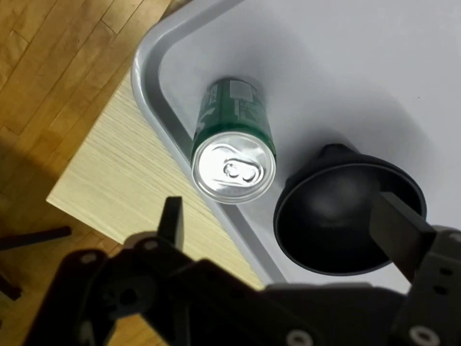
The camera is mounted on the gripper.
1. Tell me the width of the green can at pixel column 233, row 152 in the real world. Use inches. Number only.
1.9
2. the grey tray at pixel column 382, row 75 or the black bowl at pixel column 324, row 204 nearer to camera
grey tray
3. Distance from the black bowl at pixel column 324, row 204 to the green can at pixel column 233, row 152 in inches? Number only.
6.3
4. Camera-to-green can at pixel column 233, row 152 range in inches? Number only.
8.5
